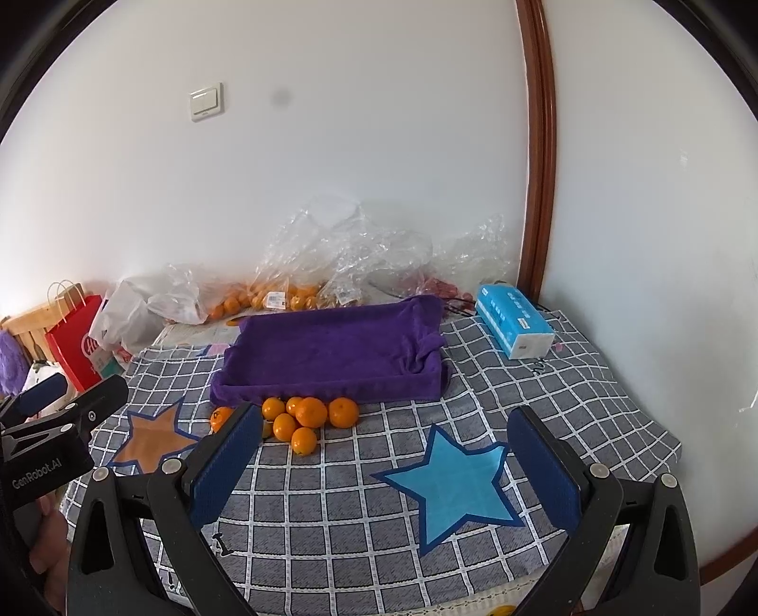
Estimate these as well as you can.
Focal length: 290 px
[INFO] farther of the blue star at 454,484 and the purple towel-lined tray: purple towel-lined tray
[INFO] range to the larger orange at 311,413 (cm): 34.1
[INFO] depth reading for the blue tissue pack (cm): 44.4
